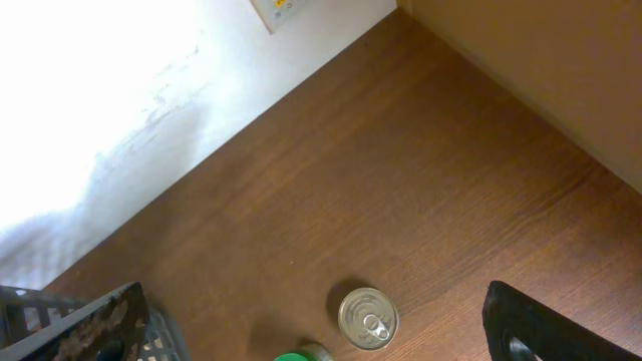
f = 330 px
Prompt: How far does the hand have to reach forward to get level with the tin can seen at [368, 315]?
a) 23.2 centimeters b) 12.3 centimeters
Response: a

Prompt: can u tell if the tin can seen at [368, 315] is left or right of gripper
a) left b) right
Response: b

Prompt: Does pointing the jaws straight at the tin can seen at [368, 315] require an upward or a downward shift in the gripper camera image?
a) up b) down
Response: b

